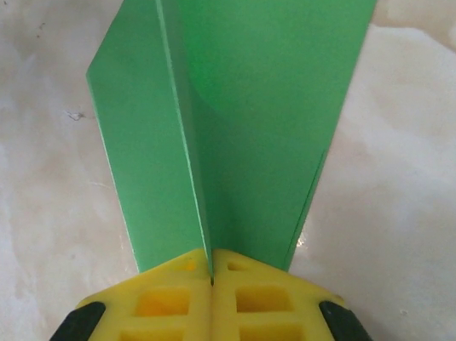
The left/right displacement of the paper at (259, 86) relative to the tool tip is 0.017 metres right.
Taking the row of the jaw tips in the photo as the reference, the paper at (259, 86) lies above it.
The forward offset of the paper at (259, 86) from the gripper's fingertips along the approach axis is 0.039 metres.
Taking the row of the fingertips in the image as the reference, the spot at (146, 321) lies below it.
